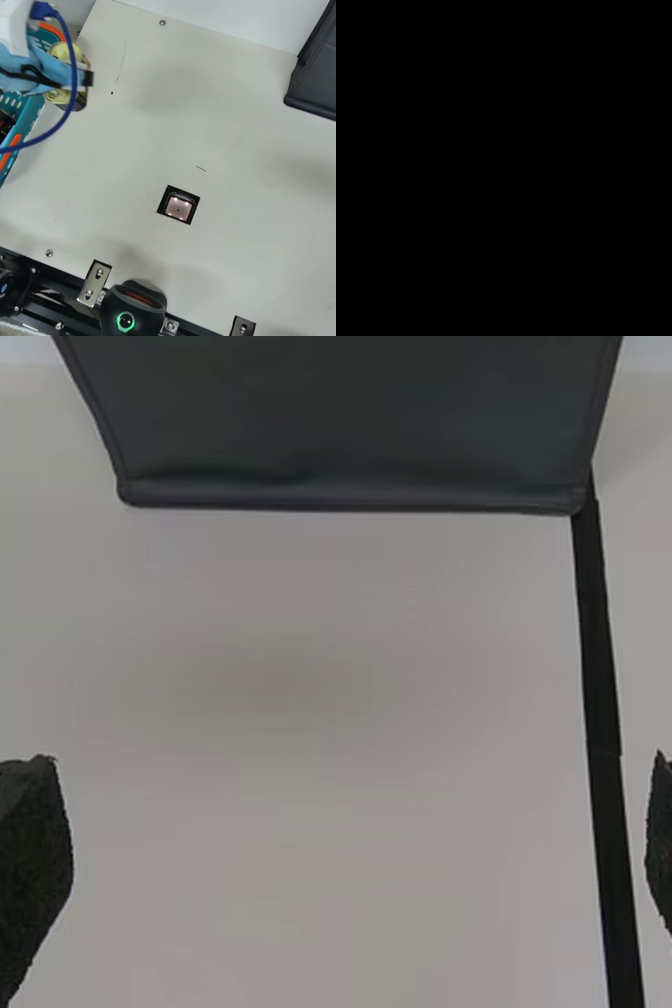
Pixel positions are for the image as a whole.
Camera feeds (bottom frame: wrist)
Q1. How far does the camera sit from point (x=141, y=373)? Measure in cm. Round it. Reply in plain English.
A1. It's about 46 cm away.

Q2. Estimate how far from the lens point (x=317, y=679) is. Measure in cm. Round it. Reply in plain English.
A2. I'd say 49 cm.

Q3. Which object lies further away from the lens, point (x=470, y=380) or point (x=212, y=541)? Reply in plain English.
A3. Point (x=212, y=541), it's more distant.

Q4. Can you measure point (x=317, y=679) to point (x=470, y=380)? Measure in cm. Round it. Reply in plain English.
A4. I'd say 18 cm.

